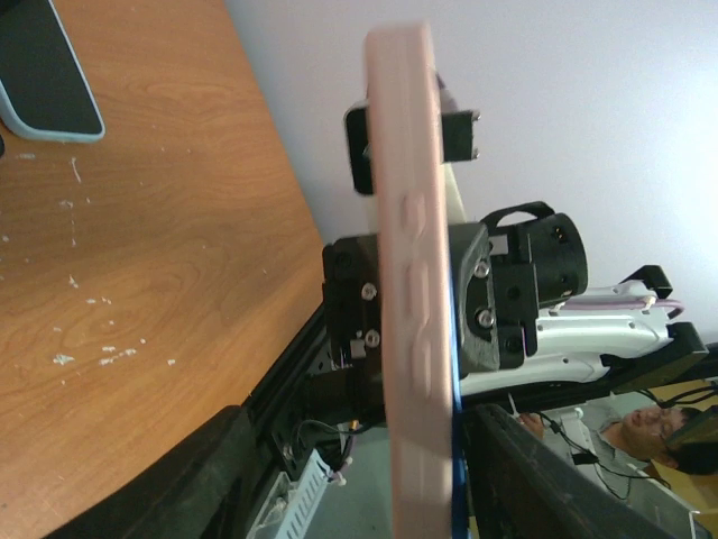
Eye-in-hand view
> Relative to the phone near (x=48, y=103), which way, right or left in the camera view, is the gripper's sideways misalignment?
right
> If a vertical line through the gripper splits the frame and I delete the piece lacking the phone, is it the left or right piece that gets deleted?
right
